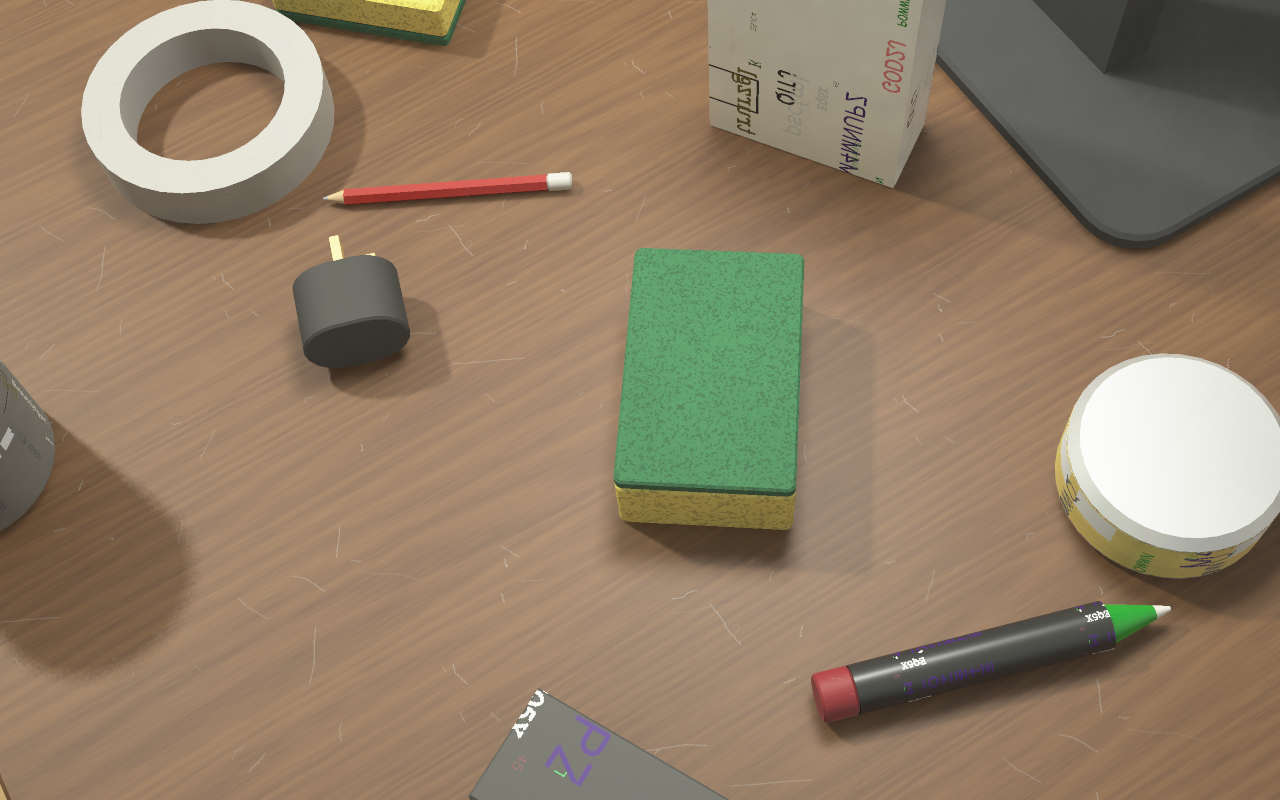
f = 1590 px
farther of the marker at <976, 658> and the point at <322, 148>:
The point at <322, 148>.
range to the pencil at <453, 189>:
716 millimetres.
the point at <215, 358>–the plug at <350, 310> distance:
75 millimetres.
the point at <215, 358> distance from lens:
689 millimetres.
